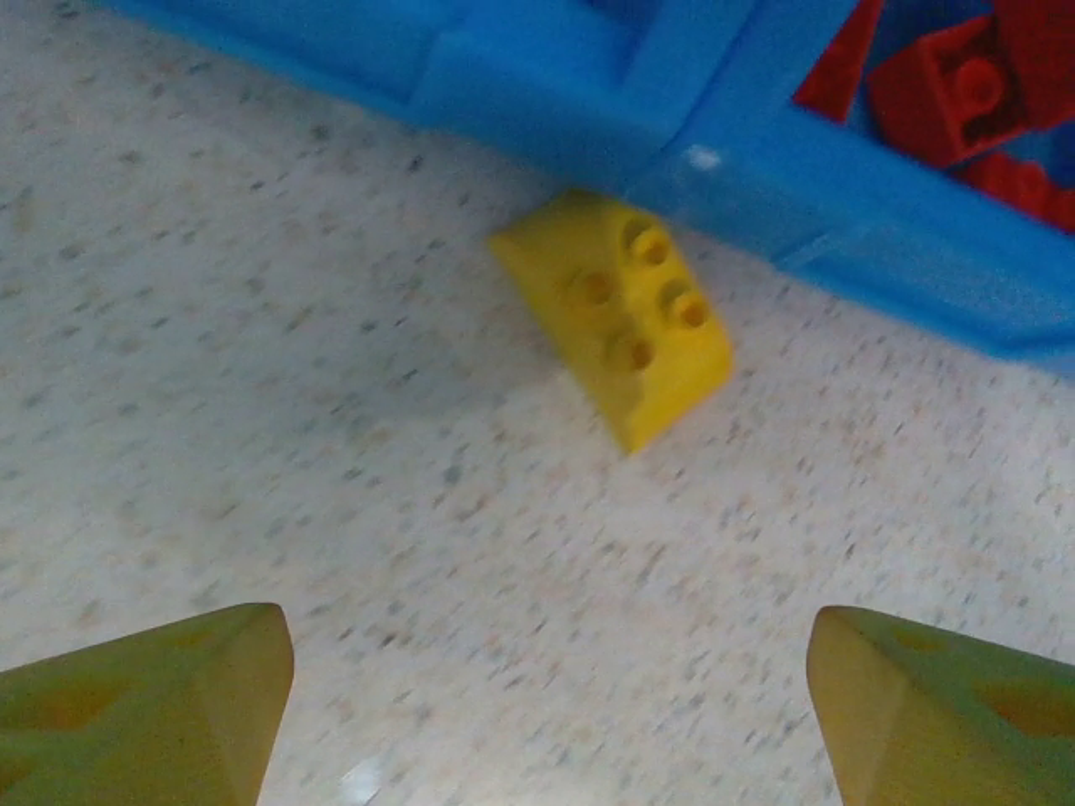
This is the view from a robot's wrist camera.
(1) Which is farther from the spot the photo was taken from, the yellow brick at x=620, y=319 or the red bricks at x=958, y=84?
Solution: red bricks
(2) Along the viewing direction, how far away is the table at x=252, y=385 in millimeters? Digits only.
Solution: 142
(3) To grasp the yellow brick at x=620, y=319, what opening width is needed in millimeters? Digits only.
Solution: 35
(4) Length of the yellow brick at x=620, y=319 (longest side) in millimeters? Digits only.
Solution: 58
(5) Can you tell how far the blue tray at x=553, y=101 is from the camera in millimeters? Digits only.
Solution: 108
